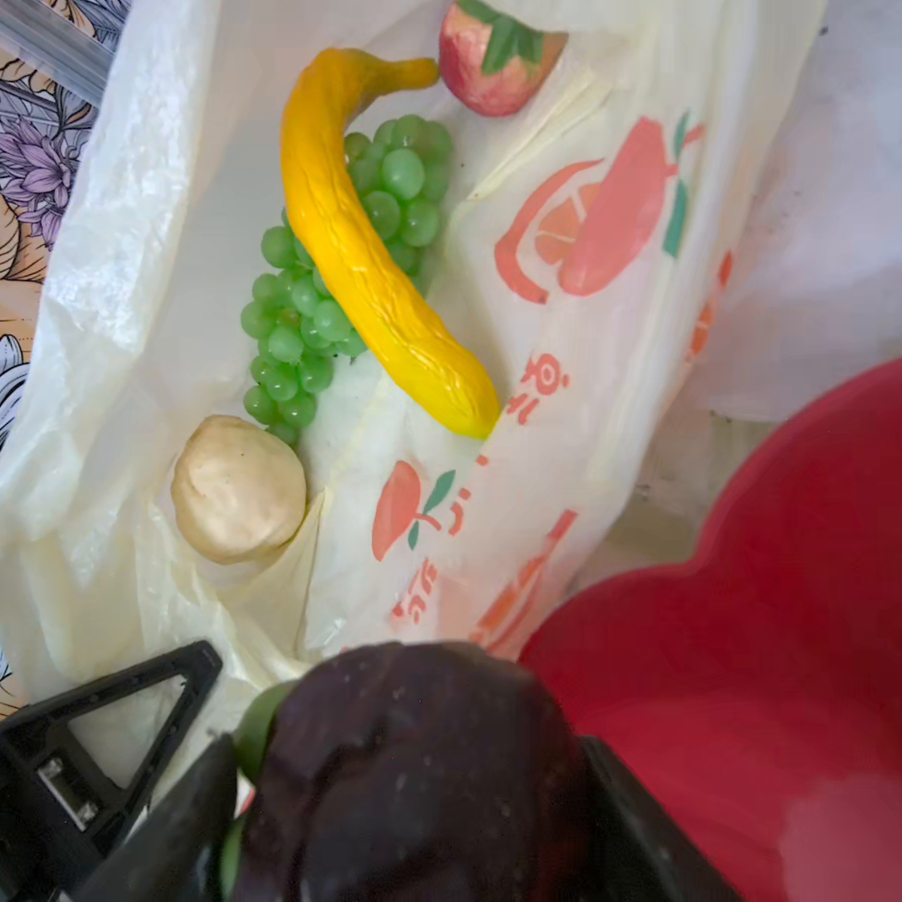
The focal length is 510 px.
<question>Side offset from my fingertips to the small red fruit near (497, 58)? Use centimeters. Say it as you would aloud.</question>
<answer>Four centimetres right.</answer>
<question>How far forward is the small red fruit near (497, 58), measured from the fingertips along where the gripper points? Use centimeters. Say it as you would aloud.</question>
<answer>Eighteen centimetres.</answer>
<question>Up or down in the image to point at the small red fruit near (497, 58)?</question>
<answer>Up.</answer>
